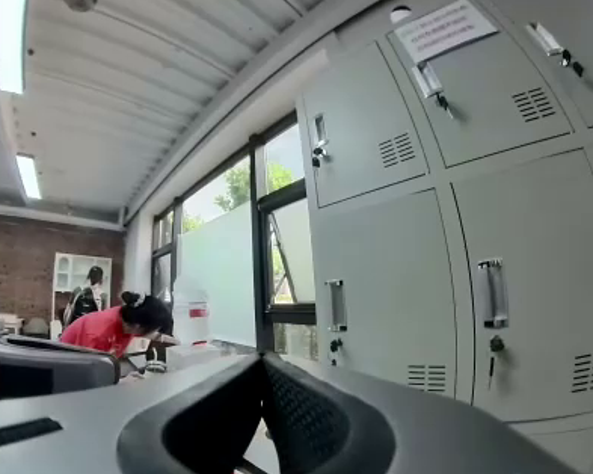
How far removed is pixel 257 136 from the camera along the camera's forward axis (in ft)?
6.235

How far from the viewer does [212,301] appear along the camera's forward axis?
2.063 meters

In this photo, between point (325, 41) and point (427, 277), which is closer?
point (427, 277)

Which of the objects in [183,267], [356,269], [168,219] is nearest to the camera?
[356,269]

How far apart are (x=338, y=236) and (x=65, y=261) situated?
4294mm

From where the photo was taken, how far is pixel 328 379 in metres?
0.081

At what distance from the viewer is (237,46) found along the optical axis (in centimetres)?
133.2

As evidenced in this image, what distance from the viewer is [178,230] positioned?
108.27 inches

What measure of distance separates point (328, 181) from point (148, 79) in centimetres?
188.7

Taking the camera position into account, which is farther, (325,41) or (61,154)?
(61,154)

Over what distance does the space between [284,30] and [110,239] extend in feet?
13.227

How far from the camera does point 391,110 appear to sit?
0.466m

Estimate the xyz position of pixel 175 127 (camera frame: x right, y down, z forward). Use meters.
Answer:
(-1.201, -1.126, 1.980)

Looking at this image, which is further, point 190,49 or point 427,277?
point 190,49

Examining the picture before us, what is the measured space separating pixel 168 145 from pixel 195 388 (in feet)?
9.090

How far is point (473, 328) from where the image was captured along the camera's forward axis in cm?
32.0

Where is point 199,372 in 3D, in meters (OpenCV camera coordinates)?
(-0.039, 0.057, 0.081)

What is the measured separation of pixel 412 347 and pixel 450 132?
1.345 feet

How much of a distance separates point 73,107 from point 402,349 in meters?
2.764

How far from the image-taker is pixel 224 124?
1.775 meters

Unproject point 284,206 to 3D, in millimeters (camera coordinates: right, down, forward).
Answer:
(-89, -233, 1699)

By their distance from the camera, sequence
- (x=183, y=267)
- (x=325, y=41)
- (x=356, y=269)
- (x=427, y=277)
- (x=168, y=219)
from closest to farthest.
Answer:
(x=427, y=277) → (x=356, y=269) → (x=325, y=41) → (x=183, y=267) → (x=168, y=219)

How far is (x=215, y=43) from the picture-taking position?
126.8cm
